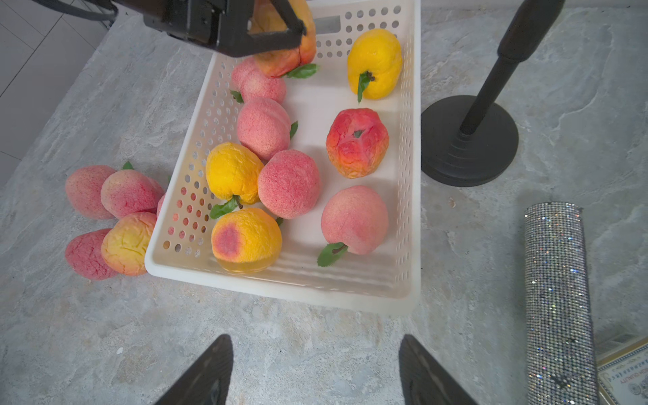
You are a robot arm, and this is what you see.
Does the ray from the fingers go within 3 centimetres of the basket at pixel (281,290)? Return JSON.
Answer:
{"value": false}
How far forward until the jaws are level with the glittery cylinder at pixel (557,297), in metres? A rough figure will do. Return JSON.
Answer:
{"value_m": 0.08}
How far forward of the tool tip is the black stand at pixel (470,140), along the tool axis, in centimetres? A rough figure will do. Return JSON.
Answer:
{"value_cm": 21}
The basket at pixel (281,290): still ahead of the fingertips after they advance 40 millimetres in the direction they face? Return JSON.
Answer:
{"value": true}
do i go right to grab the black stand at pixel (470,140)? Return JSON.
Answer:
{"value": true}
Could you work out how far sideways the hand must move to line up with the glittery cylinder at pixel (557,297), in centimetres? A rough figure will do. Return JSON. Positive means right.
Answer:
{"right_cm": 20}
